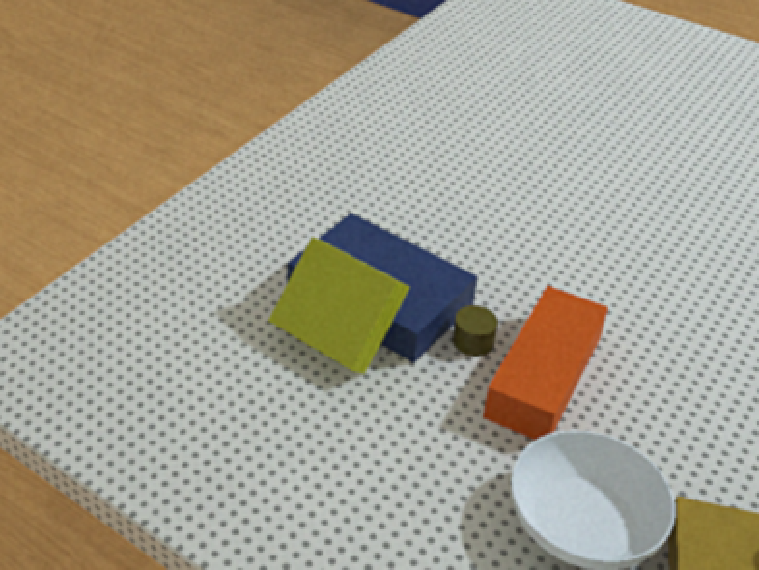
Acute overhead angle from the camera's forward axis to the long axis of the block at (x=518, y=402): 23 deg
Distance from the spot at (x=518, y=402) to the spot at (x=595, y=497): 7.9cm
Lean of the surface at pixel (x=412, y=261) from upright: 90 deg
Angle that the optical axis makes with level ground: 42 deg
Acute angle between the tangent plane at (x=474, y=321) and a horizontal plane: 1 deg
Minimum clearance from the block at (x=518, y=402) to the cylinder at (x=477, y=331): 1.9cm
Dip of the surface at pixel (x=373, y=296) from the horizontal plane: 44 deg
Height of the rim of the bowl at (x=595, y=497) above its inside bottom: 2.7cm
